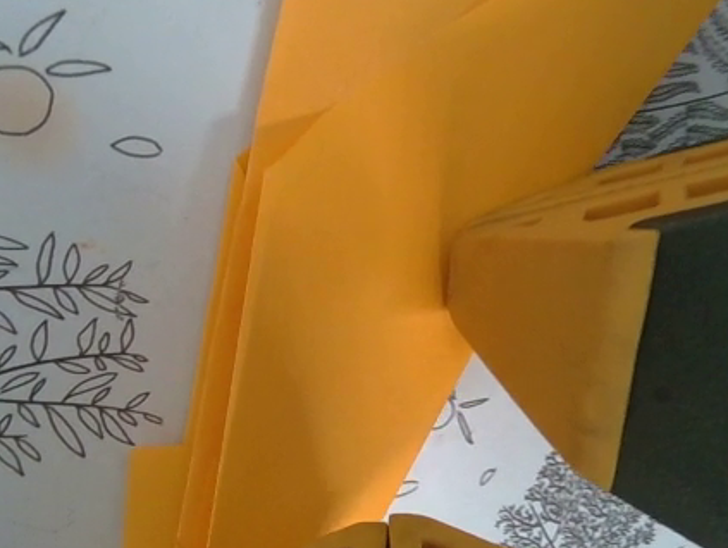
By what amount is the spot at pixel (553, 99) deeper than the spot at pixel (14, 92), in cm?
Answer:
3.4 cm
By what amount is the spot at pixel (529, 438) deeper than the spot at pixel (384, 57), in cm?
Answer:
3.1 cm
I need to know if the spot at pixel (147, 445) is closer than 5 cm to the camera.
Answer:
no
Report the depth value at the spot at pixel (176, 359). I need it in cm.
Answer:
9.5 cm
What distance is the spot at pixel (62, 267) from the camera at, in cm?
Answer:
8.6 cm
